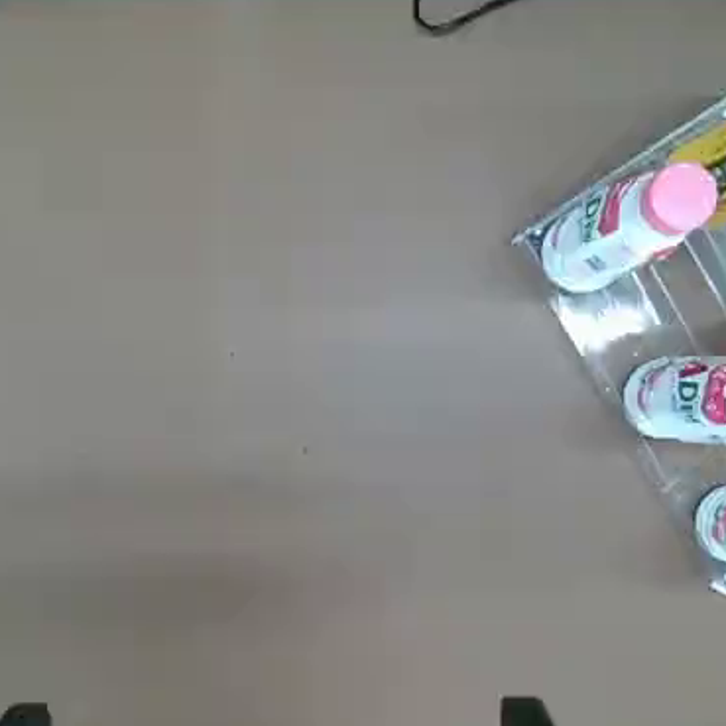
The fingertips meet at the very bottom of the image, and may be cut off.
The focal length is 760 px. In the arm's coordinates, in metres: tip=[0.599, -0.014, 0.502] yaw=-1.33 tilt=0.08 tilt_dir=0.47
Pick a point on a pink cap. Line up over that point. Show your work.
Pink cap: at (679, 199)
Spot straight below the gripper: (327, 477)
Offset right in the image ≈ 0.209 m
Offset up in the image ≈ 0.178 m
Image right, in the arm's axes = (cos(yaw), sin(yaw)) = (cos(-1.33), sin(-1.33)) = (0.238, -0.971)
Image up, in the arm's axes = (-sin(yaw), cos(yaw)) = (0.971, 0.238)
Move = offset right × image right + offset up × image up = 0.209 × (0.238, -0.971) + 0.178 × (0.971, 0.238) = (0.223, -0.161) m
New position = tip + move = (0.599, -0.014) + (0.223, -0.161) = (0.822, -0.175) m
Distance to move = √(0.223² + (-0.161)²) = 0.275 m
Lined up before moving (within 0.02 m)? 0.275 ≥ 0.02, so no
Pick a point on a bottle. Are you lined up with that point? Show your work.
Bottle: at (705, 400)
Spot straight below the gripper: (327, 477)
Offset right in the image ≈ 0.254 m
Offset up in the image ≈ 0.063 m
Image right, in the arm's axes = (cos(yaw), sin(yaw)) = (cos(-1.33), sin(-1.33)) = (0.238, -0.971)
Image up, in the arm's axes = (-sin(yaw), cos(yaw)) = (0.971, 0.238)
Move = offset right × image right + offset up × image up = 0.254 × (0.238, -0.971) + 0.063 × (0.971, 0.238) = (0.122, -0.232) m
New position = tip + move = (0.599, -0.014) + (0.122, -0.232) = (0.721, -0.246) m
Distance to move = √(0.122² + (-0.232)²) = 0.262 m
Lined up (within 0.02 m)? 0.262 ≥ 0.02, so no
